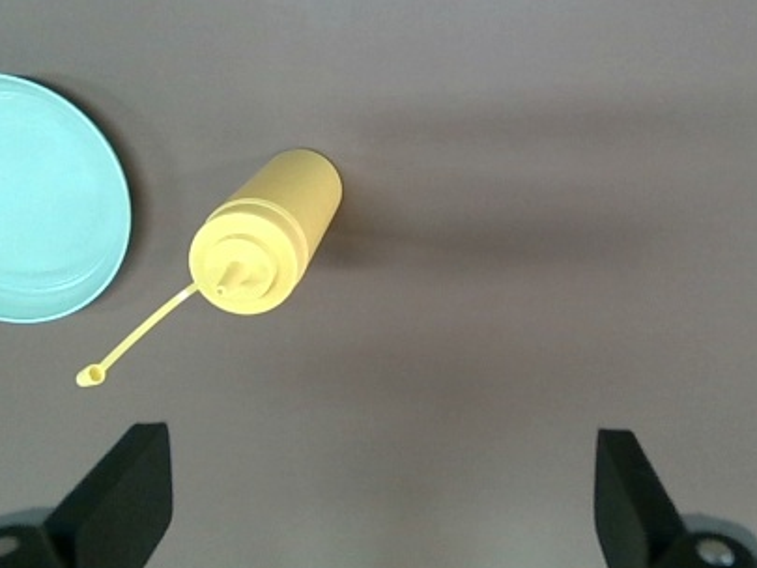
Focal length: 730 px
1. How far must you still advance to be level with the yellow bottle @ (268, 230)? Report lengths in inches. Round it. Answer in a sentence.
The along-axis distance from the fingertips to the yellow bottle @ (268, 230) works out to 9 inches.
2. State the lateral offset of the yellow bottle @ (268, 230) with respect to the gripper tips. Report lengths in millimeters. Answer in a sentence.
In the left-right direction, the yellow bottle @ (268, 230) is displaced from the claw by 80 millimeters left.
